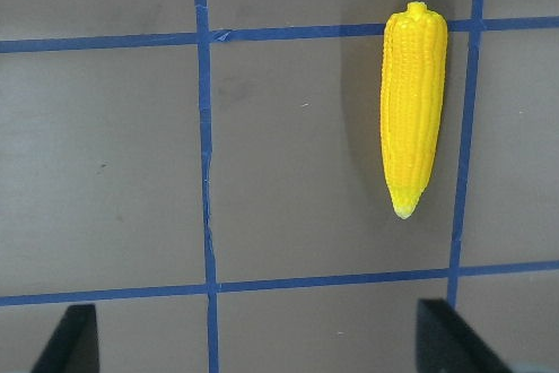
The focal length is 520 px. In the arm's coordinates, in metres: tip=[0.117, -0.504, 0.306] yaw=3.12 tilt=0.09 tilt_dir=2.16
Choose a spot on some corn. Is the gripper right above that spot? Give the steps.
Corn: at (417, 32)
Going straight down, the gripper lands at: (211, 127)
Error right in the picture ≈ 0.160 m
Error up in the picture ≈ 0.079 m
Picture right, in the arm's axes = (cos(yaw), sin(yaw)) = (cos(3.12), sin(3.12)) = (-1.000, 0.022)
Picture up, in the arm's axes = (-sin(yaw), cos(yaw)) = (-0.022, -1.000)
Move = error right × picture right + error up × picture up = 0.160 × (-1.000, 0.022) + 0.079 × (-0.022, -1.000) = (-0.162, -0.075) m
New position = tip + move = (0.117, -0.504) + (-0.162, -0.075) = (-0.045, -0.579) m
Length of the move = √((-0.162)² + (-0.075)²) = 0.179 m
Lined up (within 0.02 m)? 0.179 ≥ 0.02, so no
